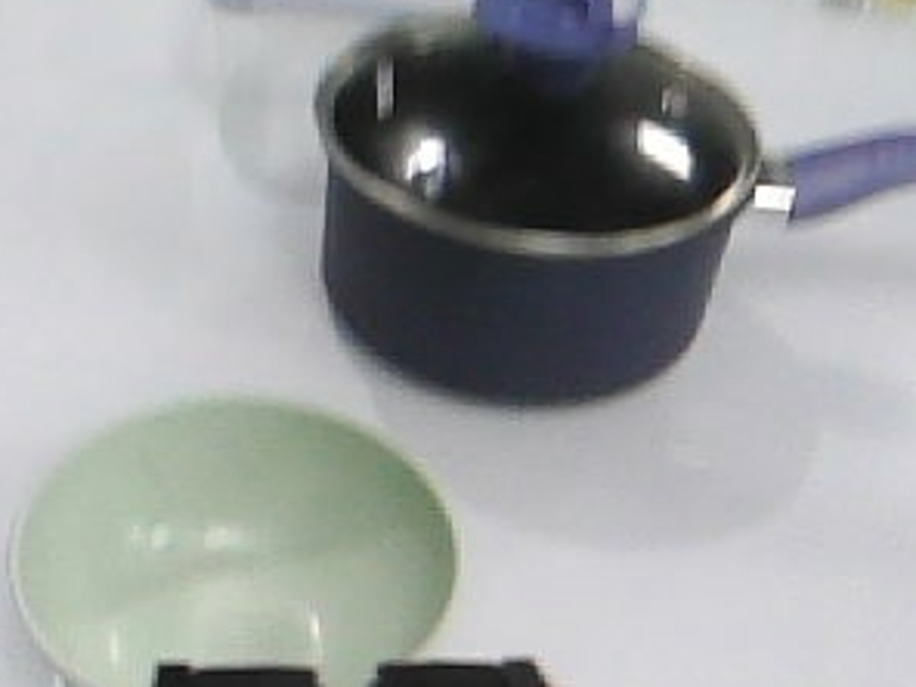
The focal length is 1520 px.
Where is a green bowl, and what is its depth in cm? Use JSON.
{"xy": [227, 527], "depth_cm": 54.1}
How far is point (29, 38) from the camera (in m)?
0.786
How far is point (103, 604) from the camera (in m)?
0.514
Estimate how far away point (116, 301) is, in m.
0.632
